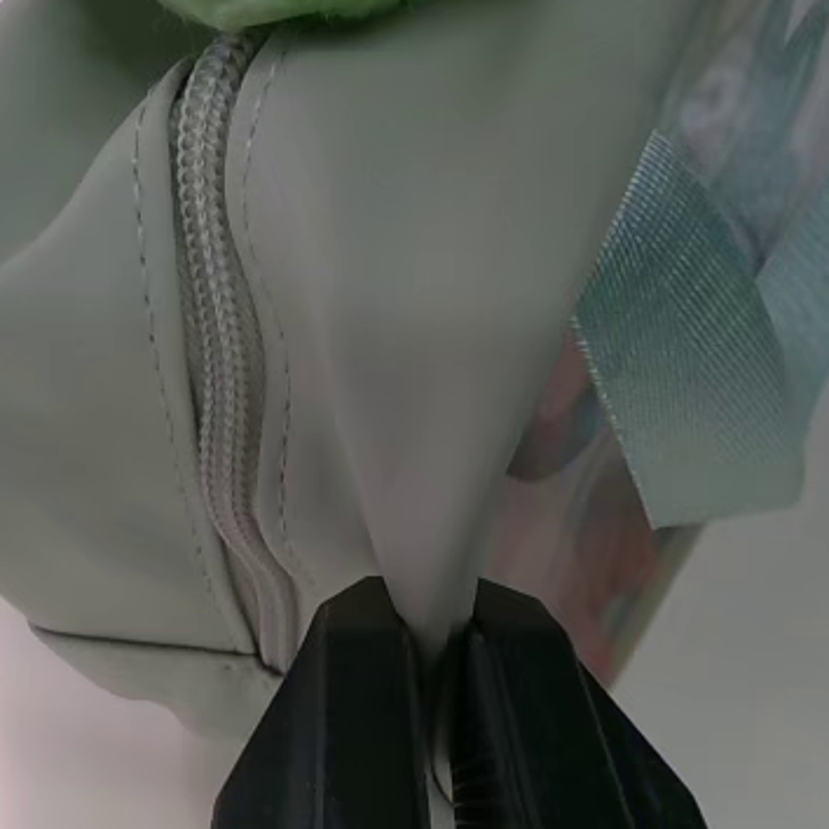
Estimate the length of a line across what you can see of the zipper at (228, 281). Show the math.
Physical span ≈ 7.3 cm
Opposite edges: (214, 45), (251, 638)
Span in the image = √((251 - 214)² + (638 - 45)²) = 594 px
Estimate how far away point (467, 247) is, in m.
0.078
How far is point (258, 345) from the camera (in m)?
0.093
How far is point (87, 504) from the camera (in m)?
0.118
